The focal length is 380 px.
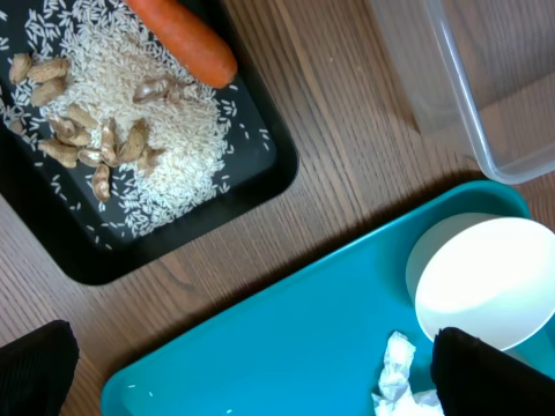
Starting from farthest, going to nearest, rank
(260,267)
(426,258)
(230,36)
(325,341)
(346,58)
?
(325,341), (260,267), (426,258), (346,58), (230,36)

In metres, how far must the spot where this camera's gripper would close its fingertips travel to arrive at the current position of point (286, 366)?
0.284

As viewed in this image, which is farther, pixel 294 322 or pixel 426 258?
pixel 294 322

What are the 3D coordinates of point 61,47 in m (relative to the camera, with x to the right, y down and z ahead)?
(-0.146, -0.109, 0.245)

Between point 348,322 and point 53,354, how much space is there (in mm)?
297

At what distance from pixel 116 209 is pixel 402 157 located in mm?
230

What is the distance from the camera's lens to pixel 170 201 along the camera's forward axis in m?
0.290

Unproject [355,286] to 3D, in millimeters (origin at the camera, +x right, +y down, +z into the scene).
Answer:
(68, 69, 334)

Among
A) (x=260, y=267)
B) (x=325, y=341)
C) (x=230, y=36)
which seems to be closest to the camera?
(x=230, y=36)

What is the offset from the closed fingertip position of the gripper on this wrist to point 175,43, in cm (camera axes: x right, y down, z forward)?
(-5.8, -13.8, 13.9)

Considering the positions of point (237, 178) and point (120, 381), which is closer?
point (237, 178)

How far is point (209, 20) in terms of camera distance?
249 millimetres

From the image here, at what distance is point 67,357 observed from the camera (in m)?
0.089

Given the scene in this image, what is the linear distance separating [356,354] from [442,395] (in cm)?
28.2

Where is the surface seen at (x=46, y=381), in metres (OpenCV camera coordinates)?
(-0.051, 0.039, 0.080)

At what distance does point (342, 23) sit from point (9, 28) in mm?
226

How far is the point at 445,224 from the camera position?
309 millimetres

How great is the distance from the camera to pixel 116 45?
0.248 m

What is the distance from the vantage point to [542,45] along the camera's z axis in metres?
0.289

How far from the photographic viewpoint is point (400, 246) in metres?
0.327

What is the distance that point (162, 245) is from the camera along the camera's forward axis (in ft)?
0.952

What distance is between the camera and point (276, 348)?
0.346 metres

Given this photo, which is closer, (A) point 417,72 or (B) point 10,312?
(A) point 417,72

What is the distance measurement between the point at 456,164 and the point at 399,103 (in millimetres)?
72

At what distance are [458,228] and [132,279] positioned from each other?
10.40 inches

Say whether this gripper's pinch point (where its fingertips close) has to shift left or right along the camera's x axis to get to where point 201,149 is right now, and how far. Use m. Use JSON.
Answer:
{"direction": "left", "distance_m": 0.050}

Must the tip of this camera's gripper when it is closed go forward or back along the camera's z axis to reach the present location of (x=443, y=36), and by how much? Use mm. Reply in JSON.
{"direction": "forward", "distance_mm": 88}
